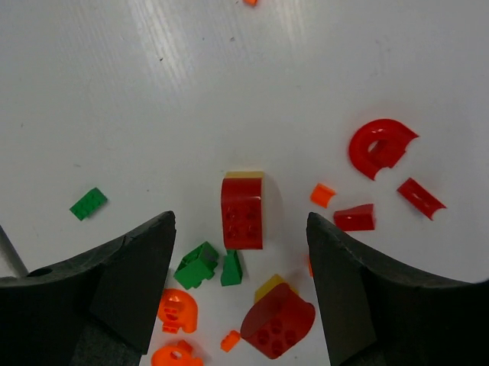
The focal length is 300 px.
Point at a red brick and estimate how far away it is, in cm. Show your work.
Position in the image: (243, 213)
Opposite edges: (221, 211), (261, 211)
Apparent span = 261 − 221 = 40 px
True span ≈ 3.1 cm
Depth = focal length × true span ÷ apparent span = 300 × 3.1 ÷ 40 = 23.2 cm
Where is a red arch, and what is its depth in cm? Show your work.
Position in the image: (380, 147)
Opposite edges: (359, 170), (396, 121)
Apparent span = √((396 − 359)² + (170 − 121)²) = 61 px
True span ≈ 4.7 cm
Depth = focal length × true span ÷ apparent span = 300 × 4.7 ÷ 61 = 23.1 cm
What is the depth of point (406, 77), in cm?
22.9
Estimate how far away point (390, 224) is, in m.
0.267
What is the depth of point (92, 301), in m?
0.073
